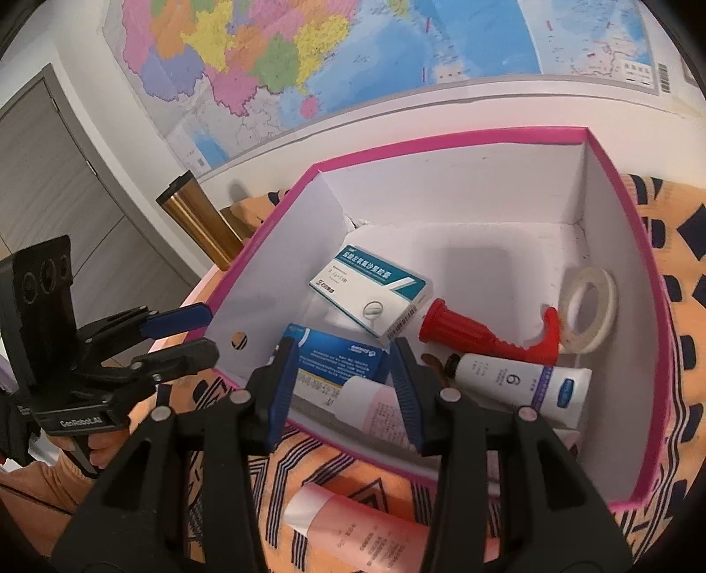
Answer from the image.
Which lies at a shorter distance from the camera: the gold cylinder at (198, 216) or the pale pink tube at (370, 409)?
The pale pink tube is nearer.

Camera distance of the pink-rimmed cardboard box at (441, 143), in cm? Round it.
21 centimeters.

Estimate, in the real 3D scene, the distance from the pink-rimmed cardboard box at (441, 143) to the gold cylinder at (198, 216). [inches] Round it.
~16 inches

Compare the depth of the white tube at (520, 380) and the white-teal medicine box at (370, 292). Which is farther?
It would be the white-teal medicine box.

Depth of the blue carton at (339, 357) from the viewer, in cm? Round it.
21 centimeters from the camera.

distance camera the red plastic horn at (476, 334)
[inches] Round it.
The red plastic horn at (476, 334) sits about 7 inches away.

